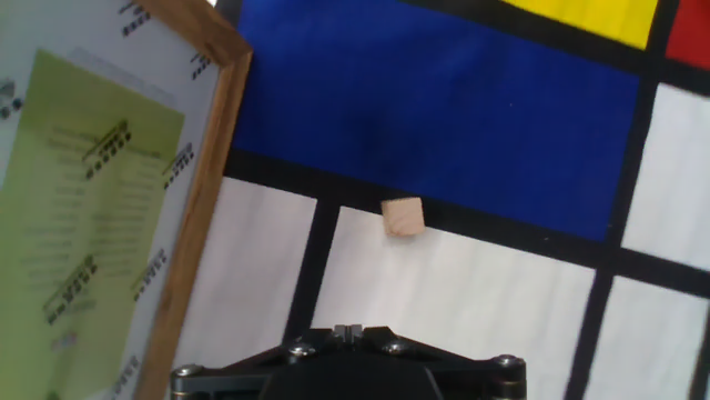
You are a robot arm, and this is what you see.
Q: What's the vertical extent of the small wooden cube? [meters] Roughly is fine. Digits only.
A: 0.03
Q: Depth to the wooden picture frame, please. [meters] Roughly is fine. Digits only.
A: 0.33
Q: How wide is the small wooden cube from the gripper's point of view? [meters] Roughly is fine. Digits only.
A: 0.03
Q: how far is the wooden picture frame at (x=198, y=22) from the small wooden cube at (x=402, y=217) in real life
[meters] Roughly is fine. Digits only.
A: 0.21
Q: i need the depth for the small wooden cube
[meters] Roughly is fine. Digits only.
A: 0.42
